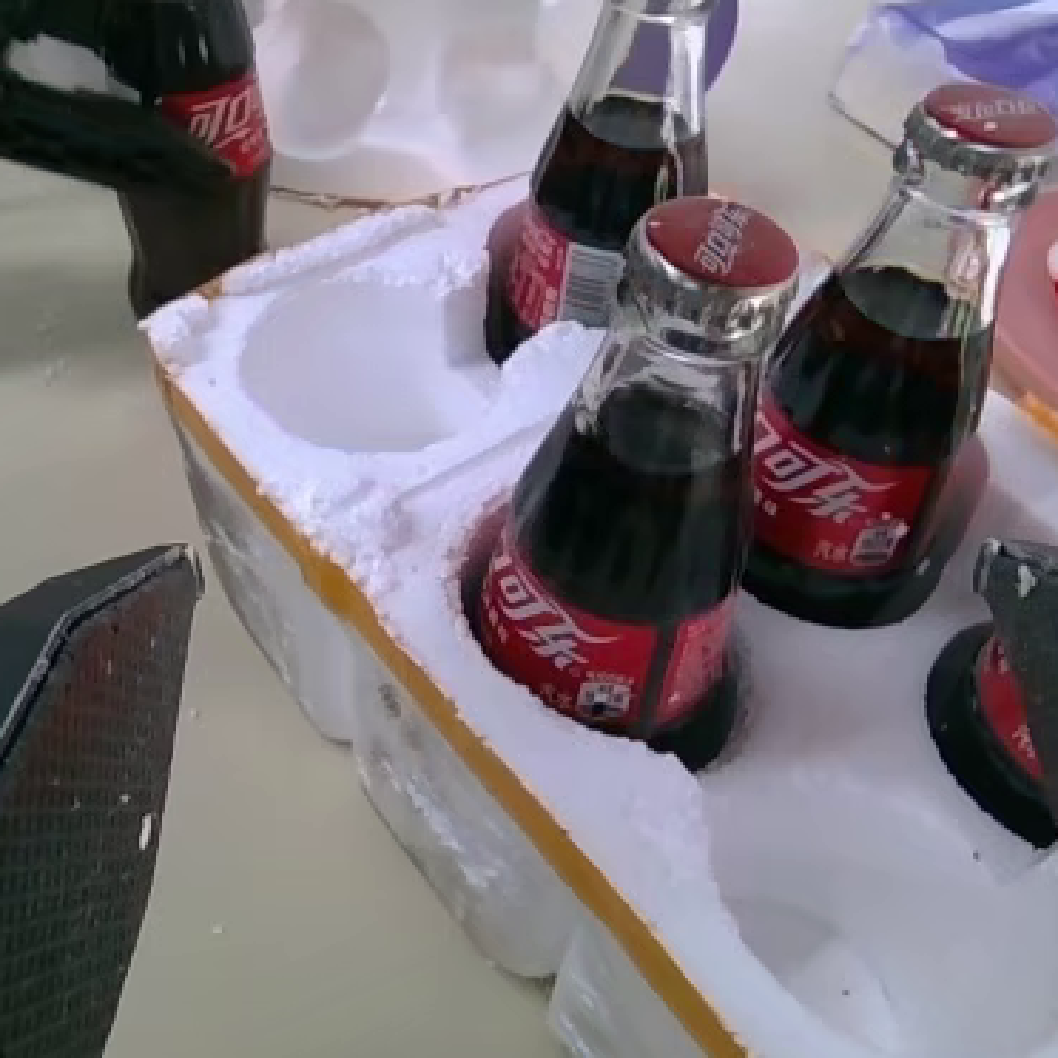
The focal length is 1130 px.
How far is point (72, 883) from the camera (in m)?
0.072
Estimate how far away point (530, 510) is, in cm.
22.5
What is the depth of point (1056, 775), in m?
0.090
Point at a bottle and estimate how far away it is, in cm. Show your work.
Position in the image: (868, 465)
Edges: (832, 623), (949, 86)
Size in the image = √((949 − 832)² + (623 − 86)²) = 550 px
Real size ≈ 12.1 cm
Distance = focal length × real size ÷ size in the image = 1130 × 12.1 ÷ 550 = 24.9 cm
